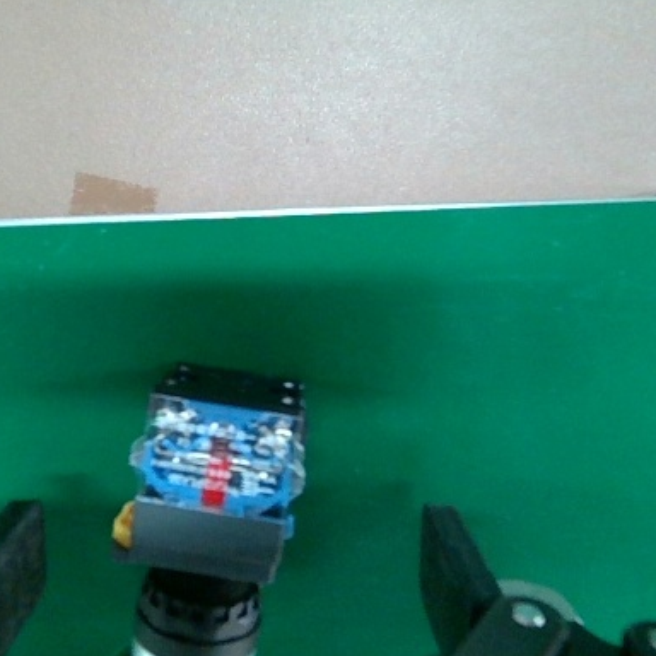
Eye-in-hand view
the button seen at (x=216, y=487) distance (gripper tips): 3.5cm.
